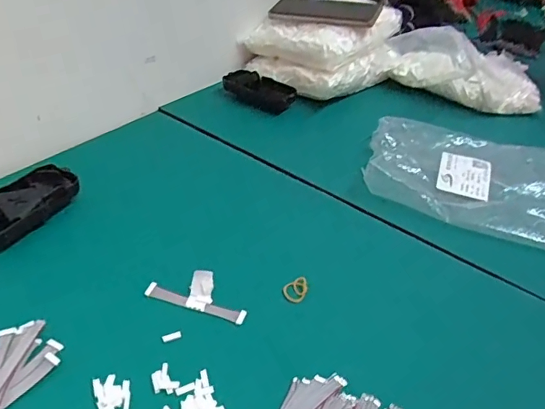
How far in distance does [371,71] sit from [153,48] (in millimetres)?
337

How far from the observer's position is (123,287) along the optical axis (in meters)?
0.43

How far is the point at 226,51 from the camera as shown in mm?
723

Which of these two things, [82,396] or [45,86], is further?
[45,86]

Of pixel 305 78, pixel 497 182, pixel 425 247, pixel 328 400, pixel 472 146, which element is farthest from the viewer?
pixel 305 78

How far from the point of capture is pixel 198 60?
2.242 feet

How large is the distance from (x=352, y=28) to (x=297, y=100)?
139 mm

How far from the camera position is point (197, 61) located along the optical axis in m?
0.68

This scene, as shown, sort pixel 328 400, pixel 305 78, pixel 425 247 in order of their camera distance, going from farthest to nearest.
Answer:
1. pixel 305 78
2. pixel 425 247
3. pixel 328 400

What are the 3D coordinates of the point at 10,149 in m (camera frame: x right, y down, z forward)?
(-0.332, -0.070, 0.622)

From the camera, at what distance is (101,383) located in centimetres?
34.8

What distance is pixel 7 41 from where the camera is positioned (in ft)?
1.98

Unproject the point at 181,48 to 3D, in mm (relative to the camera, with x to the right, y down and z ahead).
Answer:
(-124, -215, 656)

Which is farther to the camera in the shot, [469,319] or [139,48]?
[139,48]

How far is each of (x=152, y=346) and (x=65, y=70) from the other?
1.380 ft

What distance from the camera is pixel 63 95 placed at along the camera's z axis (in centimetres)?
63.6

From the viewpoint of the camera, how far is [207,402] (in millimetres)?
338

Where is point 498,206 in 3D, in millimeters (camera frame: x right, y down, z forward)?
(257, 2, 520)

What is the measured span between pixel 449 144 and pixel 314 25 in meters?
0.28

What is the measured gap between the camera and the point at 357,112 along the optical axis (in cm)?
71.5

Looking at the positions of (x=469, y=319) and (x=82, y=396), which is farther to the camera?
(x=469, y=319)

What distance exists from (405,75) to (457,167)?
9.43 inches

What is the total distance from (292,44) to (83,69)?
0.29 m
